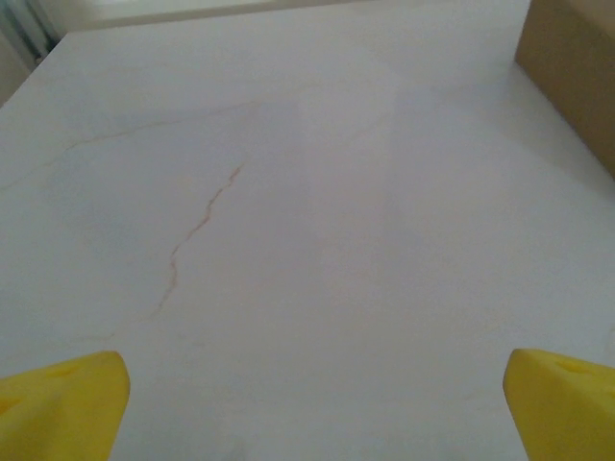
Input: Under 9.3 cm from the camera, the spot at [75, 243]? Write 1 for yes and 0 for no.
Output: 0
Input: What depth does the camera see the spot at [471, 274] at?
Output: approximately 16.4 cm
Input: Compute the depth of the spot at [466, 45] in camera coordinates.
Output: approximately 28.5 cm
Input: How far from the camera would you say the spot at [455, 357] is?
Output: approximately 14.3 cm
